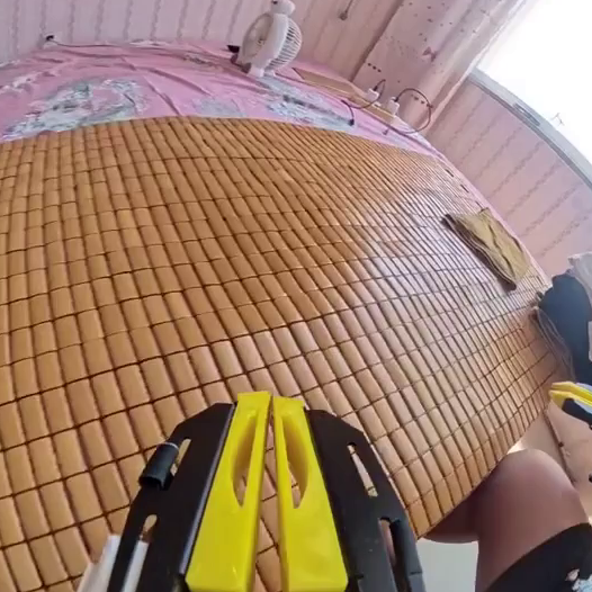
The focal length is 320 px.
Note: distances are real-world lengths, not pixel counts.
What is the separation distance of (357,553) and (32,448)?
27.2 centimetres

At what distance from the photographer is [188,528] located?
5.6cm

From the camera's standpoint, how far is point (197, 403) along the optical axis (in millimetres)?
264

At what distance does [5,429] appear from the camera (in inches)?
7.12

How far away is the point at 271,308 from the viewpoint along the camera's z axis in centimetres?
36.9

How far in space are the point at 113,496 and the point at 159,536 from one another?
199 millimetres

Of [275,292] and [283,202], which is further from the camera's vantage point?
[283,202]

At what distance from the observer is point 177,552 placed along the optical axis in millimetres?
50

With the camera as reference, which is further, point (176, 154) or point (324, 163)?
point (324, 163)

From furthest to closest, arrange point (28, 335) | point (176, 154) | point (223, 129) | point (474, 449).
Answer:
1. point (223, 129)
2. point (176, 154)
3. point (474, 449)
4. point (28, 335)

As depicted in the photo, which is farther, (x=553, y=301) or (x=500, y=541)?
(x=553, y=301)

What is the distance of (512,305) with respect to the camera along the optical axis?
0.652 meters

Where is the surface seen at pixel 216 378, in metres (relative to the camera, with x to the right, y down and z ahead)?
(-0.076, 0.076, 0.287)

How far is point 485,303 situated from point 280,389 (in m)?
0.503

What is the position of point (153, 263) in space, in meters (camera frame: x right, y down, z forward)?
(-0.163, -0.044, 0.353)

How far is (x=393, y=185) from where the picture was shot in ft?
2.533

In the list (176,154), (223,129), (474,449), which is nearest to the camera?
(474,449)

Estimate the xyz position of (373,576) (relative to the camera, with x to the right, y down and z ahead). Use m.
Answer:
(0.018, 0.057, 0.048)

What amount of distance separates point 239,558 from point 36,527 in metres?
0.237

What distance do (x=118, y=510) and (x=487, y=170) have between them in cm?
202.9

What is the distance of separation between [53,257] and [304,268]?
12.44 inches

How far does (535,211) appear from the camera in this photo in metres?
1.390

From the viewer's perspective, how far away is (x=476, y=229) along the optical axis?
2.543 ft
